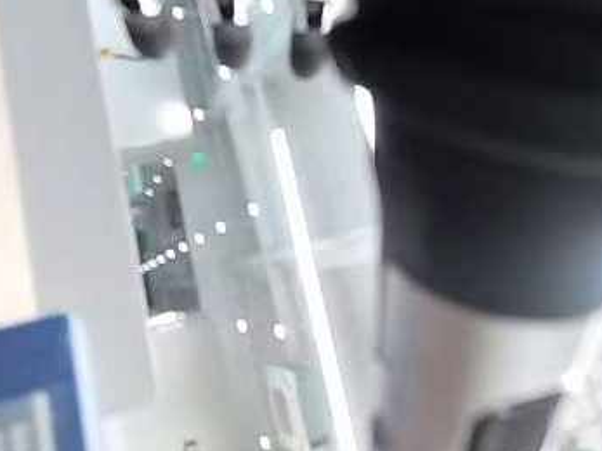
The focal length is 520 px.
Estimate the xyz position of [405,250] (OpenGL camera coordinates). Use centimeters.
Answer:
(1.7, -0.4, -8.6)

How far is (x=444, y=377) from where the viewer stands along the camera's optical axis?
9.3 centimetres

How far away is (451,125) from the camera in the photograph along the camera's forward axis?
5.2 cm

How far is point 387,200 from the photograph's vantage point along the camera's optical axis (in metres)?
0.083

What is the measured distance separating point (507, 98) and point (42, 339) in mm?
100

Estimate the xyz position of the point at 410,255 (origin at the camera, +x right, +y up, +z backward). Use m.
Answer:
(0.017, -0.005, -0.085)

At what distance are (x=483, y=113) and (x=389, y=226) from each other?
40mm

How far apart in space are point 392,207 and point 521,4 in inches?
1.73

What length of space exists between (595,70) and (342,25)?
26mm

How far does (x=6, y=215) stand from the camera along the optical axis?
18.3cm

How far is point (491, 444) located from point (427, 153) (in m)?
0.064

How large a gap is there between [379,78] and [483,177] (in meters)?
0.016

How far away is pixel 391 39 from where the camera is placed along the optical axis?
0.170 feet

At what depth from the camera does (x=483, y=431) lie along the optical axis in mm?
96

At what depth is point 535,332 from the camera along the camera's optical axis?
0.082 meters

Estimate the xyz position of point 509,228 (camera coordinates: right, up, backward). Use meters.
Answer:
(0.023, 0.000, -0.059)

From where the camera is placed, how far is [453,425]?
97 mm

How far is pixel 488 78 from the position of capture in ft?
0.159
